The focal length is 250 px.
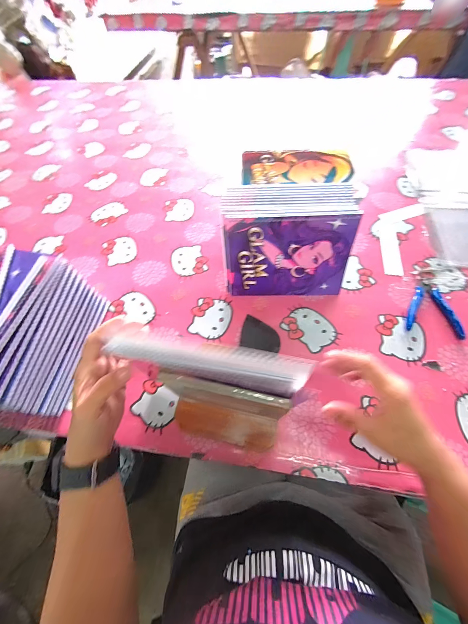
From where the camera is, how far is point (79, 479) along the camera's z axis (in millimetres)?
251

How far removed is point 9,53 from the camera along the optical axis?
1.028m

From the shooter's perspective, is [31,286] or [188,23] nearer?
[31,286]

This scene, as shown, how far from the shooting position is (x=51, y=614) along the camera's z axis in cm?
22.3

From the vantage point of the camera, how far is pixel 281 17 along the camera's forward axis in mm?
1358

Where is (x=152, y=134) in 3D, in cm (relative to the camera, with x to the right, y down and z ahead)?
(-25.2, -55.3, 76.9)

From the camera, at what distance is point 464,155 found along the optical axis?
66.9 centimetres

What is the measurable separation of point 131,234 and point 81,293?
0.706ft

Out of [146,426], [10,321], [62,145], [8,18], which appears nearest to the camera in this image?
[10,321]

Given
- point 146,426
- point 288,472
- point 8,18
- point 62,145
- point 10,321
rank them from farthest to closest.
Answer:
point 8,18, point 62,145, point 146,426, point 288,472, point 10,321

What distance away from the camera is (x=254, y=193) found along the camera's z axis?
389mm

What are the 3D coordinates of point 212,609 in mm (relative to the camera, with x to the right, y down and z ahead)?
(-18, 247, 205)

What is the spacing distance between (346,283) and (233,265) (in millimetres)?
216

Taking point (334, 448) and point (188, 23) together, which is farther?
point (188, 23)

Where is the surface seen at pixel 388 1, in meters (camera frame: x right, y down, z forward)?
(0.840, -1.692, 1.346)

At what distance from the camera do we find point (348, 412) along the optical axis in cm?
24.8

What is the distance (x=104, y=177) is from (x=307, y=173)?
1.773 ft

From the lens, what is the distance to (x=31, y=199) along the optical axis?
0.635 m

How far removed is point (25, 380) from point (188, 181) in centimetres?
55.5

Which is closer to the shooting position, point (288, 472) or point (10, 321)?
point (10, 321)

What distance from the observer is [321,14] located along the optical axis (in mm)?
1385

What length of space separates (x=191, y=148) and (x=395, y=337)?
0.723 meters

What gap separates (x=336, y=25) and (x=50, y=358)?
86.73 inches
